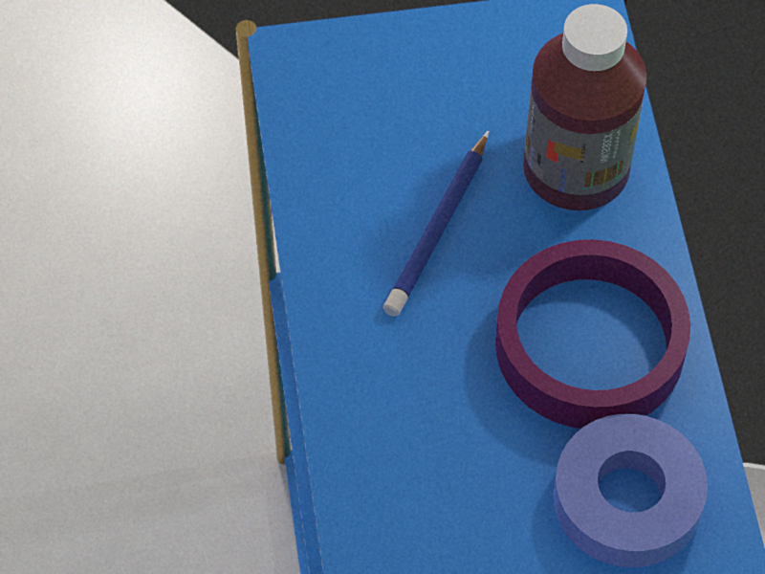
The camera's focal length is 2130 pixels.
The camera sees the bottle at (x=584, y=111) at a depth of 1030 millimetres.
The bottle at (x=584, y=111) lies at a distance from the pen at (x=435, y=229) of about 105 millimetres.
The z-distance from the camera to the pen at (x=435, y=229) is 1085 millimetres.
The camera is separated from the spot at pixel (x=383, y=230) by 1095 millimetres.
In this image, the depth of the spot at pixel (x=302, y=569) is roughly 1556 millimetres.
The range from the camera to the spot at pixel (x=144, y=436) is 1624 millimetres.
